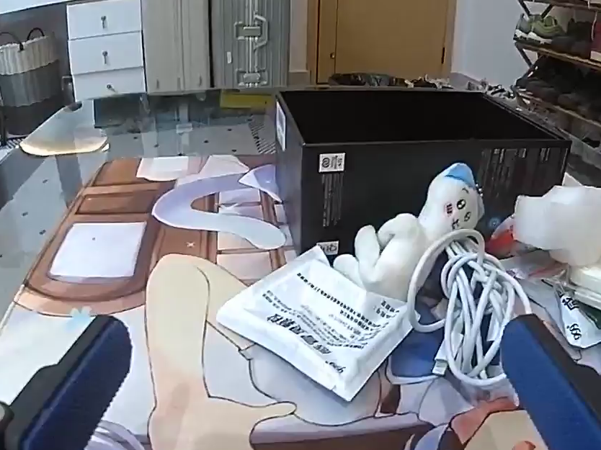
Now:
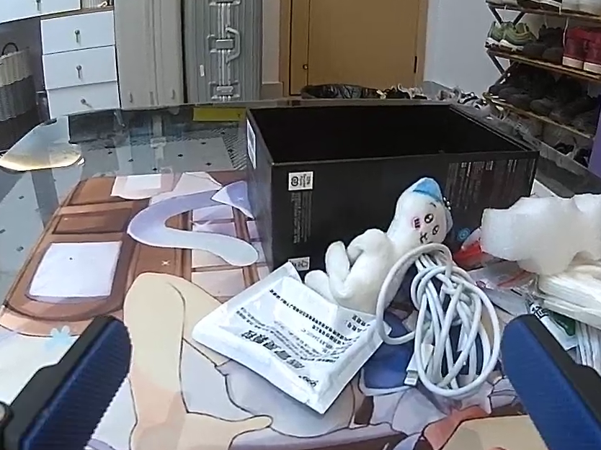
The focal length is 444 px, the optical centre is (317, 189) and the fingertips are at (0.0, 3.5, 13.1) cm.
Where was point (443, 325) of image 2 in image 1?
[474, 313]
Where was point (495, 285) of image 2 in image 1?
[525, 275]
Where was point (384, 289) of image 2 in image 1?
[415, 275]
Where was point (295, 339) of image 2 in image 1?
[322, 324]
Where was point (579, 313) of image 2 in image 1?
out of view
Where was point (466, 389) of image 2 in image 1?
[495, 380]
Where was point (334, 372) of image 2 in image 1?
[362, 359]
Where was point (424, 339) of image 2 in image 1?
[454, 327]
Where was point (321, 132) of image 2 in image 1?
[350, 115]
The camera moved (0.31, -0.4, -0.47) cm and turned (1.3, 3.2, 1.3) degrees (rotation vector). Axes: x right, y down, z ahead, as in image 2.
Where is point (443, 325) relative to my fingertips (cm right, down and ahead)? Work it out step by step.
In image 1: (474, 313)
Lens distortion: too large to triangulate
Depth by eye ≈ 18.4 cm
Right of the camera ≈ 5.6 cm
Down from the camera ≈ 6.0 cm
Offset = (right, down, depth) - fingertips = (5.6, 6.0, 18.4) - (0.0, 3.5, 13.1) = (5.6, 2.5, 5.3) cm
Between the fingers? no
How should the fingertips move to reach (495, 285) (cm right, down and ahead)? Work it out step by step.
In image 1: (525, 275)
Lens distortion: too large to triangulate
Depth by eye ≈ 22.9 cm
Right of the camera ≈ 9.9 cm
Down from the camera ≈ 5.3 cm
Offset = (right, down, depth) - fingertips = (9.9, 5.3, 22.9) - (0.0, 3.5, 13.1) = (9.9, 1.8, 9.8) cm
Between the fingers? no
